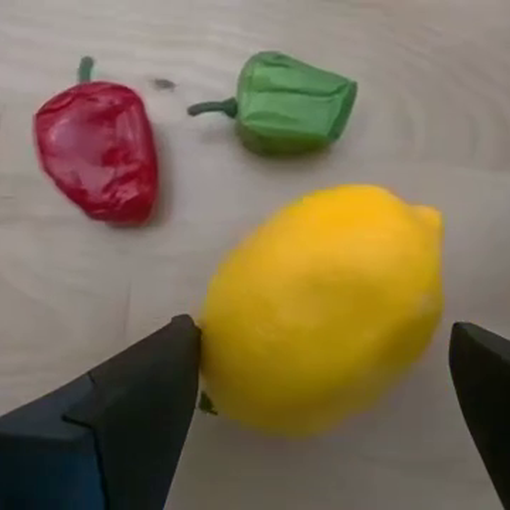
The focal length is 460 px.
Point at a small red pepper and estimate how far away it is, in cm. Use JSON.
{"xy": [92, 125], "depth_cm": 11.6}
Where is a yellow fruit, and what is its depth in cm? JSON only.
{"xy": [325, 302], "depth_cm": 9.8}
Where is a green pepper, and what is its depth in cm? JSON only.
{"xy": [291, 105], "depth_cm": 12.0}
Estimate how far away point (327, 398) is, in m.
0.102
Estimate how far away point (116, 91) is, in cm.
11.7
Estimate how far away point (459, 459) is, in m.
0.143
